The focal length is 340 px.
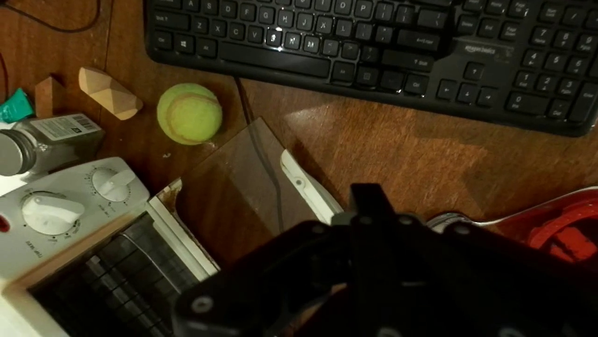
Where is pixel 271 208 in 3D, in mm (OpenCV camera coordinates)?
(-36, 47, 409)

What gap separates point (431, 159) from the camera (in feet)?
1.190

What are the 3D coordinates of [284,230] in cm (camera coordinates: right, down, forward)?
(-2.0, 7.3, 41.5)

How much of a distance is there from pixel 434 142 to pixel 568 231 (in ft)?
0.537

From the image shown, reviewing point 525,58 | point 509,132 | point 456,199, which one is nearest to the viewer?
point 525,58

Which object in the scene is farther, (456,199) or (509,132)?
(456,199)

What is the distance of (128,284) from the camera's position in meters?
0.403

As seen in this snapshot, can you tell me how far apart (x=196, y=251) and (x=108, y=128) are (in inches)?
7.14

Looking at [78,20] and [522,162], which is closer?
[522,162]

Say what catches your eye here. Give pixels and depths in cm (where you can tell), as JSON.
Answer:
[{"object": "white-edged glass door", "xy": [303, 182]}, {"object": "tennis ball", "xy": [189, 113], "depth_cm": 33.0}]

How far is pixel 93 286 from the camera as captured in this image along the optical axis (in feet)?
1.244

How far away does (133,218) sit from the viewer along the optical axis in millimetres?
375

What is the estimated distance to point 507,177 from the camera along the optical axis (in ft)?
1.168

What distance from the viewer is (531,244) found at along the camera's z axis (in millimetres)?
337

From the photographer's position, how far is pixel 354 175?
0.381 meters

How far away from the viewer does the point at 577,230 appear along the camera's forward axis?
0.350m

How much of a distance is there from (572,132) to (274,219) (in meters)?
0.315

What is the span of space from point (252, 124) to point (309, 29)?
0.115 meters
